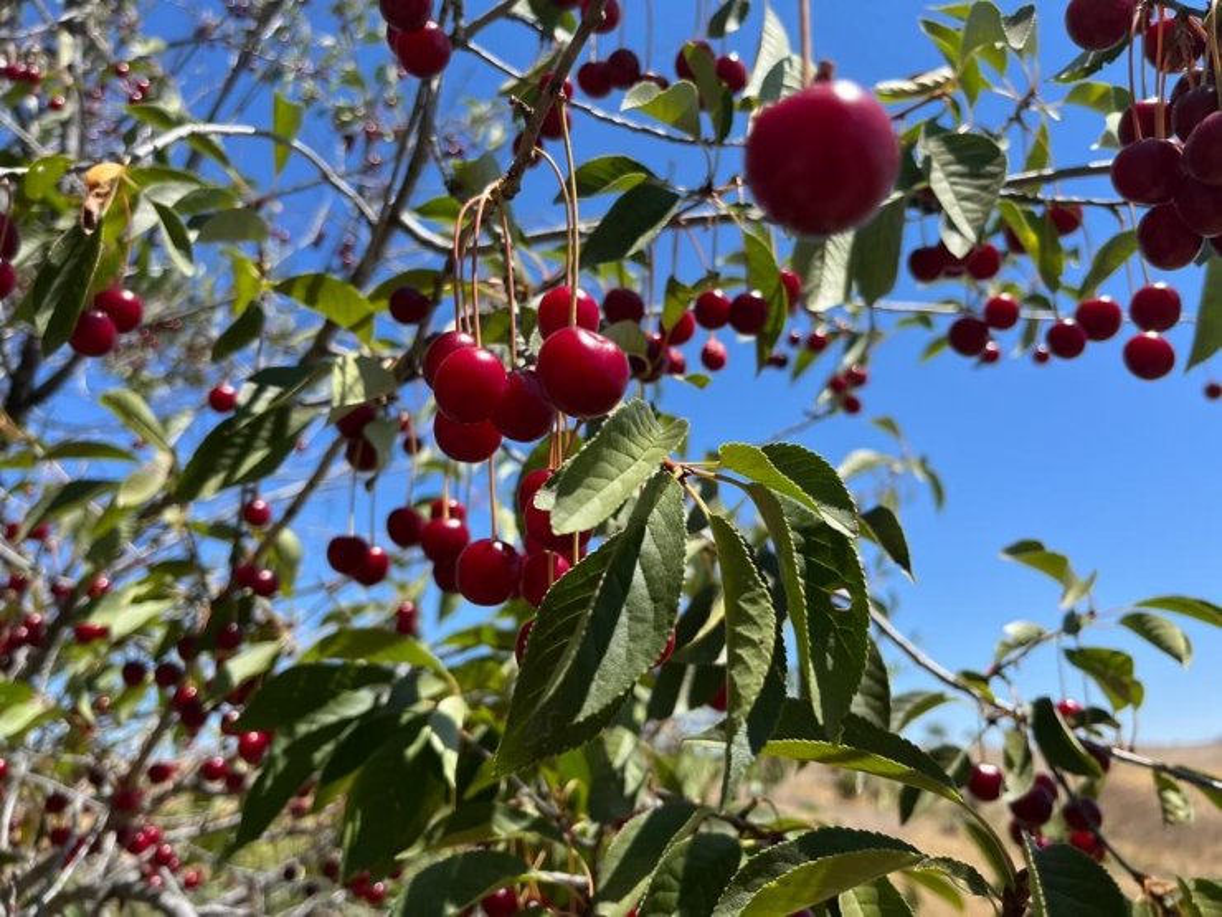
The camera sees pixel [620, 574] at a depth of twenty-one centimetres.
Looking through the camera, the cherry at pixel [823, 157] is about sixteen centimetres away.
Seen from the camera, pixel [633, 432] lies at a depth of twenty-one centimetres.
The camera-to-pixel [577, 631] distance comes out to twenty centimetres.
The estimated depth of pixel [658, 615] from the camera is twenty-one centimetres.
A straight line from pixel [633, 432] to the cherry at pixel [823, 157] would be six centimetres long.
